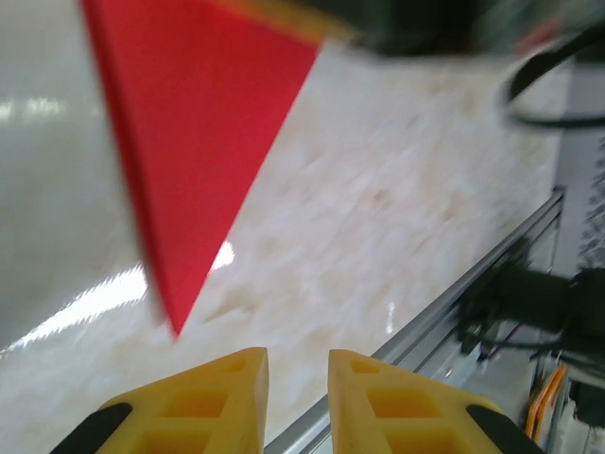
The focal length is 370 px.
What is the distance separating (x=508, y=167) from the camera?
381 mm

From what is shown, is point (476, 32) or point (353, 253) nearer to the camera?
point (476, 32)

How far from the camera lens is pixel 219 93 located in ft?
0.433

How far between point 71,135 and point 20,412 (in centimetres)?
8.1

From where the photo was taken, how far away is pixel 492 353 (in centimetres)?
46.8

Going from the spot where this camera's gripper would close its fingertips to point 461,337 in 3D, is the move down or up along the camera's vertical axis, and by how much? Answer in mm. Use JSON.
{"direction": "down", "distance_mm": 70}

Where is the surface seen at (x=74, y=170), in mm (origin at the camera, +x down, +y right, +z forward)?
(-17, -63, 104)

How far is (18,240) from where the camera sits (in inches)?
3.88

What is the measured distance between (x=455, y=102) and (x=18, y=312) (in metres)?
0.276

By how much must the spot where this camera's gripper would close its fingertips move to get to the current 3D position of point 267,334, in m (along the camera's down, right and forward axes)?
(0.014, -0.014, 0.080)

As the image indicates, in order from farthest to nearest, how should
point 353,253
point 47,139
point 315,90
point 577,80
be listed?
1. point 577,80
2. point 353,253
3. point 315,90
4. point 47,139

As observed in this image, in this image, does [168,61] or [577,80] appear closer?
[168,61]

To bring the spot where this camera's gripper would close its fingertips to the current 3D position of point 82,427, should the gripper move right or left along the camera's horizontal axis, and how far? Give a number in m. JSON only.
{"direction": "left", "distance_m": 0.034}

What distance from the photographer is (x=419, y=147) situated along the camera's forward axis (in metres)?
0.241

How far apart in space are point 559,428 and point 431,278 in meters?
1.203

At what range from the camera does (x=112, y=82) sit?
0.350 ft

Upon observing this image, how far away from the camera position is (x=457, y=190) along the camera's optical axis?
0.298 m

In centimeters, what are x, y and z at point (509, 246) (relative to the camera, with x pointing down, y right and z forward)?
(1.9, 24.8, 42.9)

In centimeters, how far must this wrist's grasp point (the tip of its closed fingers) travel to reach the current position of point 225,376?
2.5

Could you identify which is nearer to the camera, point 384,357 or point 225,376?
point 225,376

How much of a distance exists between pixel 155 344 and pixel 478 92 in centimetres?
29.3

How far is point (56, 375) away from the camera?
112mm

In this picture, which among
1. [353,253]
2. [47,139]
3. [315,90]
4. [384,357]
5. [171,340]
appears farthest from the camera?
[384,357]

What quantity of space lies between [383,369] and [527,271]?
1.247 ft

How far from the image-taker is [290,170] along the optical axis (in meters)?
0.164

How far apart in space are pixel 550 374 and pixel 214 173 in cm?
96.6

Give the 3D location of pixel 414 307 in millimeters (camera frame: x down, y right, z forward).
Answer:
(59, 90, 283)
